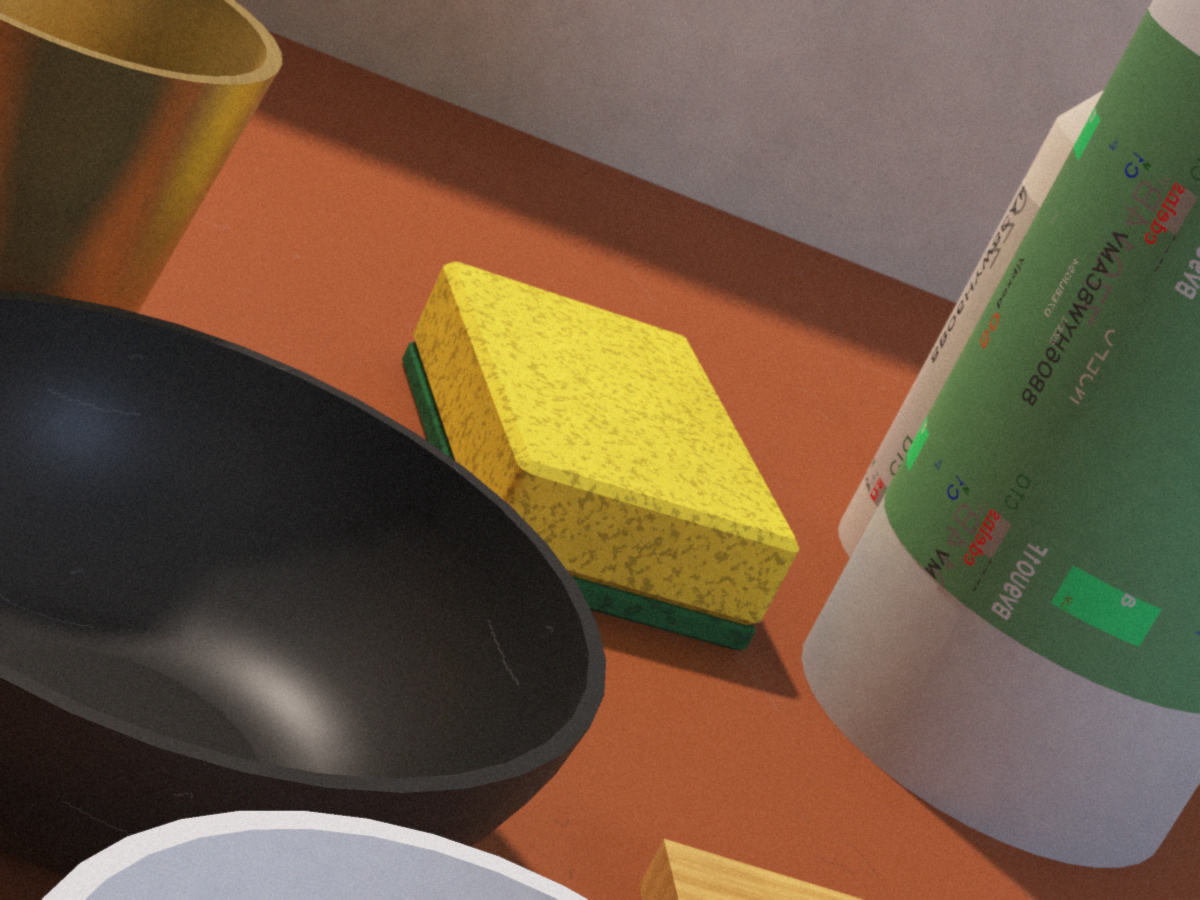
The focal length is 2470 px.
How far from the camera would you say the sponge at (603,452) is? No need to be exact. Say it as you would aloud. twenty inches
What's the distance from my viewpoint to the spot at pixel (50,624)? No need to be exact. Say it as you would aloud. sixteen inches
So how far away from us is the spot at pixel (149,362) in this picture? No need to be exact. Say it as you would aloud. seventeen inches
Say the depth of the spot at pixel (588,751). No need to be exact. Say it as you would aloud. eighteen inches
